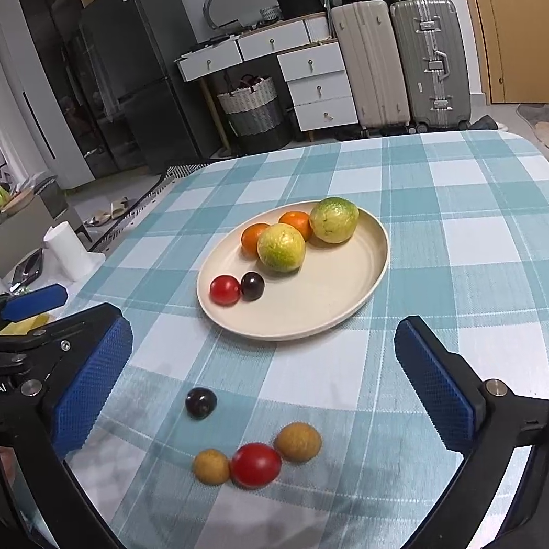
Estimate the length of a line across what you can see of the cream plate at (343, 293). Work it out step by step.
True span ≈ 19.4 cm
Opposite edges: (201, 306), (388, 237)
Span in pixels = √((388 − 201)² + (306 − 237)²) = 199 px
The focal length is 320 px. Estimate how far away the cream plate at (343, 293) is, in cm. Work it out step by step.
Depth = focal length × true span ÷ span in pixels = 320 × 19.4 ÷ 199 = 31.2 cm
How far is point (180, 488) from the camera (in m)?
0.175
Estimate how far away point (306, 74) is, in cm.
160.9
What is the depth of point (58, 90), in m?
2.276
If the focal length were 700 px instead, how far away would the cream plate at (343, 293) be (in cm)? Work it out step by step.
Depth = focal length × true span ÷ span in pixels = 700 × 19.4 ÷ 199 = 68.2 cm
